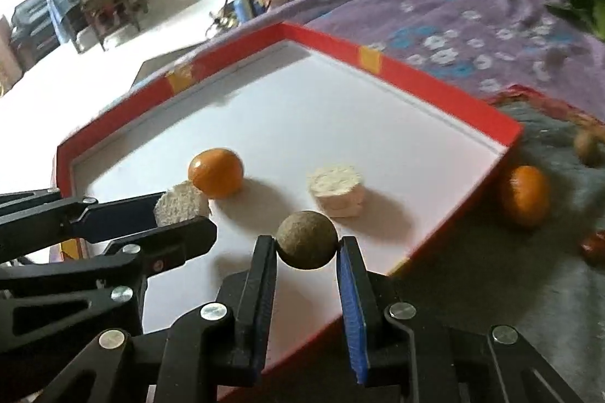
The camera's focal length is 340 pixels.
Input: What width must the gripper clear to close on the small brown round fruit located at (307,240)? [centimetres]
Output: A grasp on the small brown round fruit located at (307,240) requires a jaw opening of about 2.2cm.
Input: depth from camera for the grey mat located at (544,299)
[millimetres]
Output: The camera is separated from the grey mat located at (544,299) by 130mm.
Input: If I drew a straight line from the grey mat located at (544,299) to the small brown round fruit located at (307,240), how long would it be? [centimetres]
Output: Straight-line distance, the grey mat located at (544,299) to the small brown round fruit located at (307,240): 13.2cm.
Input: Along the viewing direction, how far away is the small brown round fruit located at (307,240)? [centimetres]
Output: The depth of the small brown round fruit located at (307,240) is 11.5cm.
